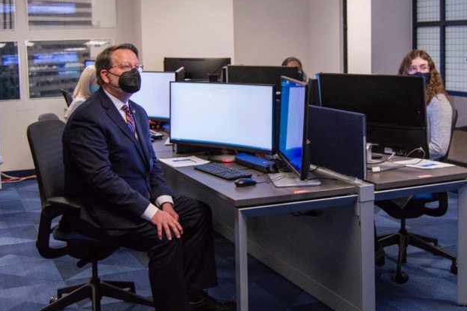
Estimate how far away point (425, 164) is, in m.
3.342
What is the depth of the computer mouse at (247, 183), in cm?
296.8
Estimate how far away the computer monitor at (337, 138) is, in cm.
305.7
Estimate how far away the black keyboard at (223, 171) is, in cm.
323.4
